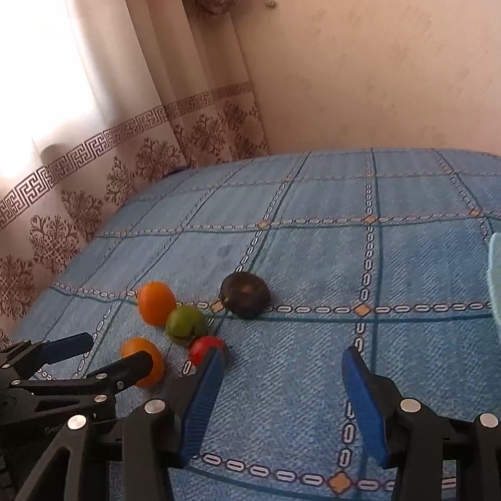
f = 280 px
Prompt: If you read the image row by row starting at the bottom edge, which of the dark purple fruit @ column 244, row 292 or the orange @ column 154, row 379 comes up first?
Response: the orange

Prompt: In a left-to-right scan of the image, is the orange @ column 154, row 379 met before or after the midpoint?
Response: before

Prompt: Which side of the dark purple fruit @ column 244, row 292, right or left in the camera view, faces away from the orange @ column 154, row 379?
Response: right

Prompt: Scanning upward from the bottom edge of the image, which of the dark purple fruit @ column 244, row 292 or the orange @ column 154, row 379 do you hit first?
Response: the orange

